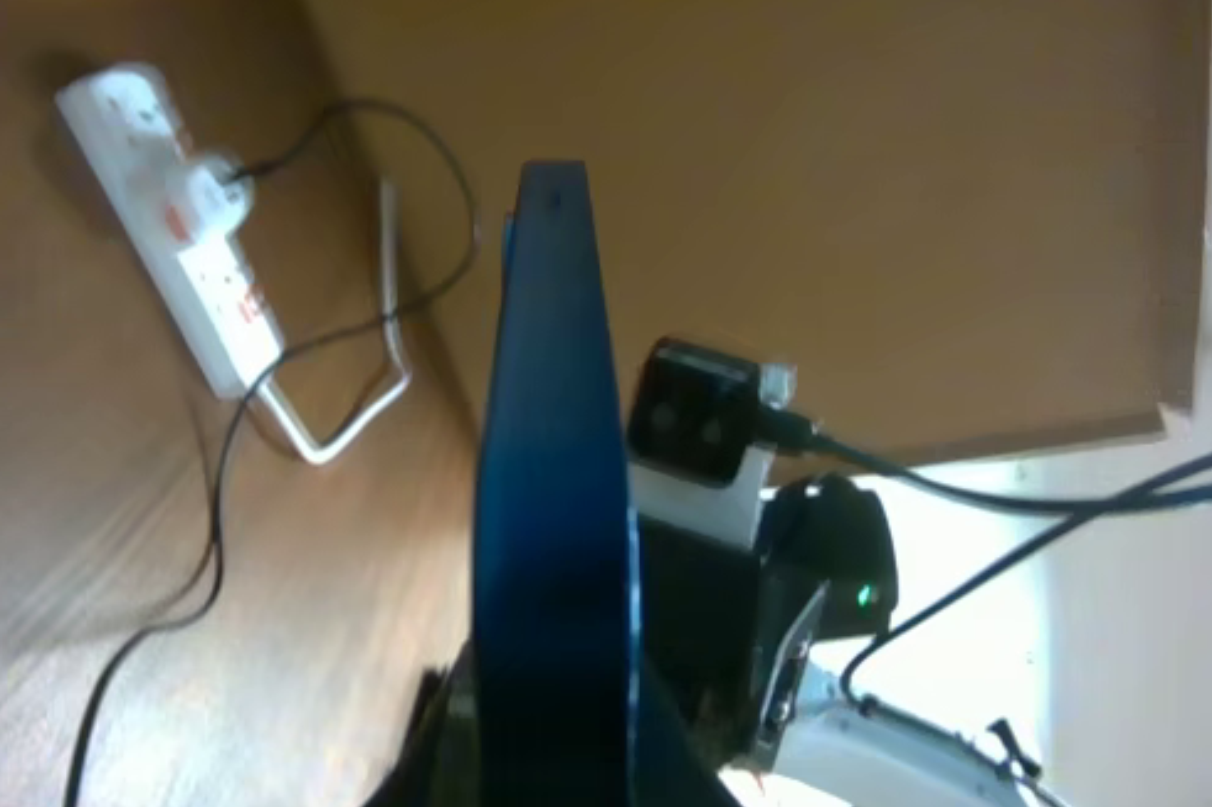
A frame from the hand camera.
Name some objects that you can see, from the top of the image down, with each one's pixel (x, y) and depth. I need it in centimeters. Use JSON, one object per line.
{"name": "white power plug", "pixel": [198, 201], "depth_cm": 46.3}
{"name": "white power strip", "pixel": [178, 208], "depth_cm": 45.9}

